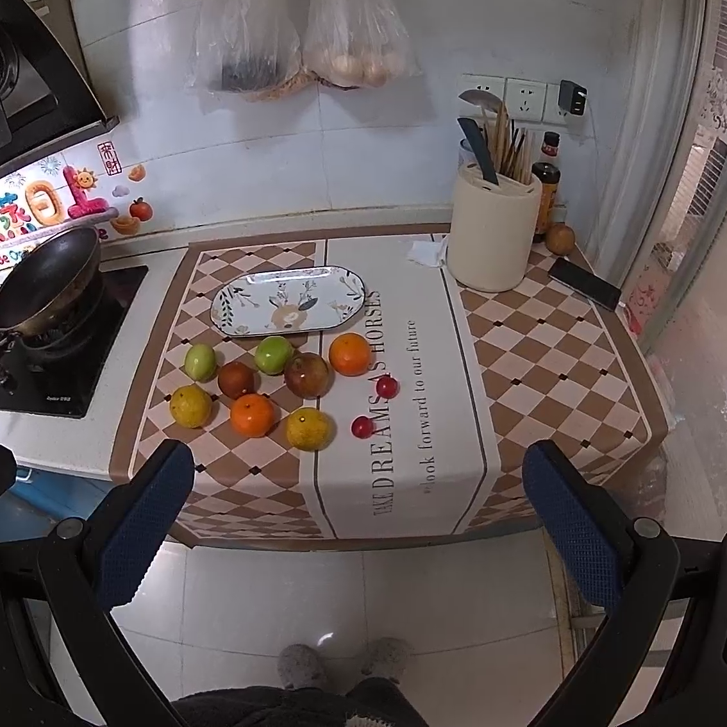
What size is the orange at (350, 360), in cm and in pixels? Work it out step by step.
True size ≈ 6.3 cm
Edges: (350, 333), (350, 376)
Size in the image = 376 - 333 = 43 px
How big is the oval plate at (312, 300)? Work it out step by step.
True size ≈ 27.7 cm
Edges: (211, 308), (365, 295)
Size in the image = sqrt((365 - 211)^2 + (308 - 295)^2) = 155 px
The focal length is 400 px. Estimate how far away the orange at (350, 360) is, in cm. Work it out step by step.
Depth = focal length * true size / size in the image = 400 * 6.3 / 43 = 58.6 cm
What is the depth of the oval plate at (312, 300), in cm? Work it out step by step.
Depth = focal length * true size / size in the image = 400 * 27.7 / 155 = 71.5 cm
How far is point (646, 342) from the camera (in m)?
0.701
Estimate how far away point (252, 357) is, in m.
0.633
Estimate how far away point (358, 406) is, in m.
0.560
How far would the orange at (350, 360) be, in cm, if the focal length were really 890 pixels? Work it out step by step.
Depth = focal length * true size / size in the image = 890 * 6.3 / 43 = 130.4 cm
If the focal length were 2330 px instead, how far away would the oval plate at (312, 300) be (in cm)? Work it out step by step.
Depth = focal length * true size / size in the image = 2330 * 27.7 / 155 = 416.4 cm
